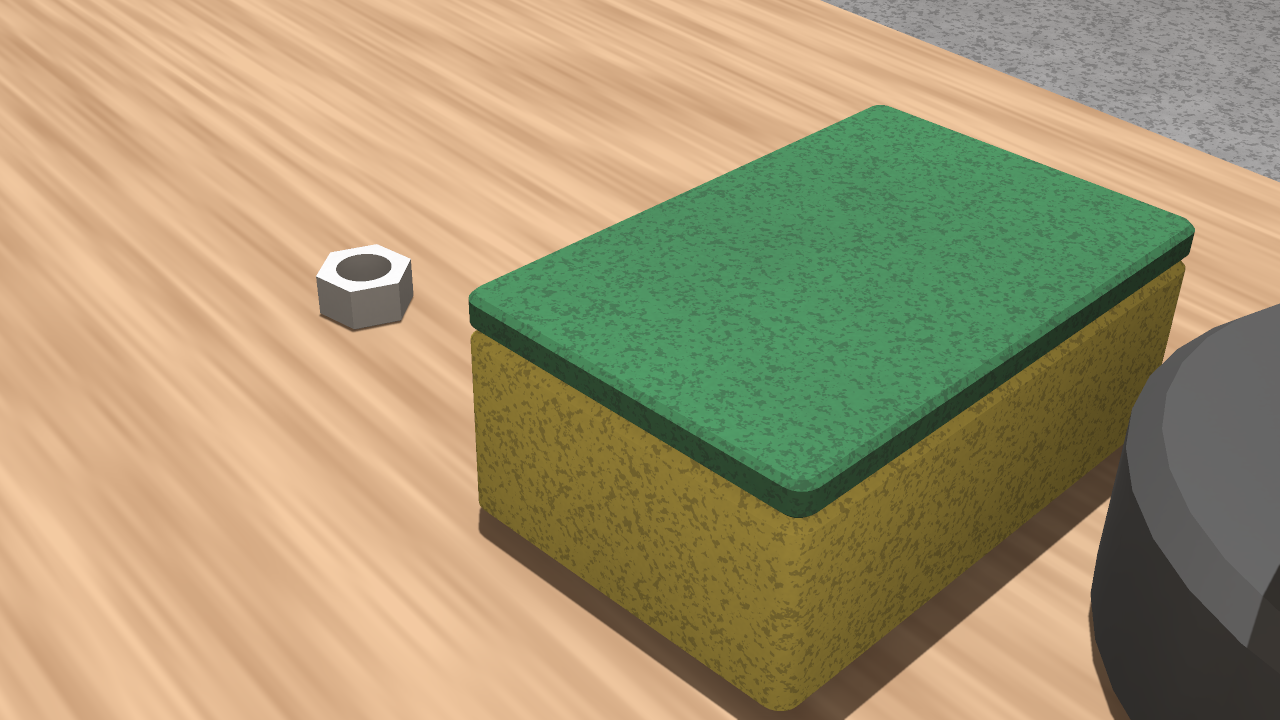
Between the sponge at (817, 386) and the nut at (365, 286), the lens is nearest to the sponge.
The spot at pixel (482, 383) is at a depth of 0.23 meters.
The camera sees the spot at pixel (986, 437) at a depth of 0.22 meters.
